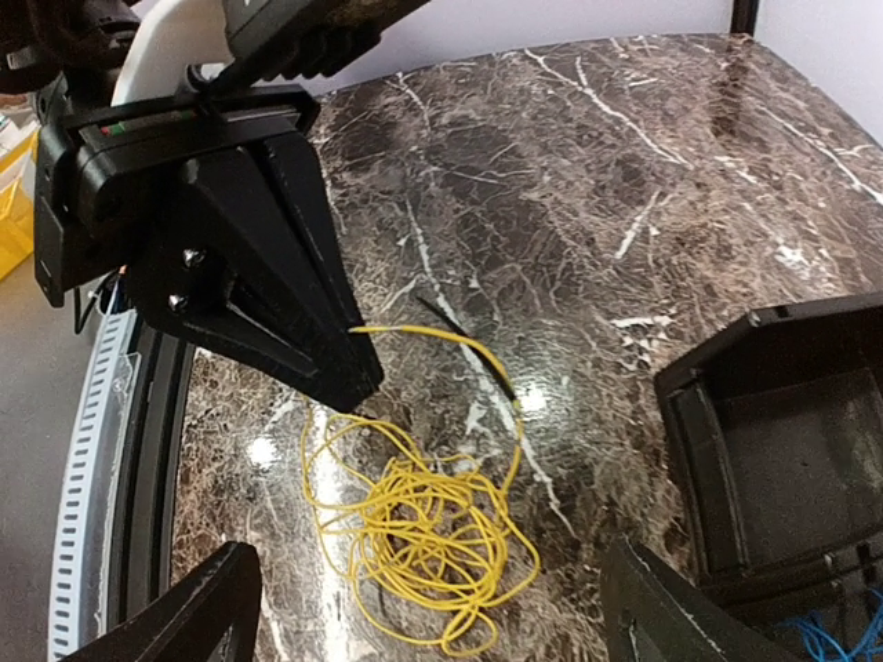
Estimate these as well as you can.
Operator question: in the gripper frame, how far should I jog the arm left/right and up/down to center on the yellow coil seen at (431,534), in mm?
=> Right: 1 millimetre, down: 108 millimetres.
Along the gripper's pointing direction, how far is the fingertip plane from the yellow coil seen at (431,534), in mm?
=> About 102 millimetres.
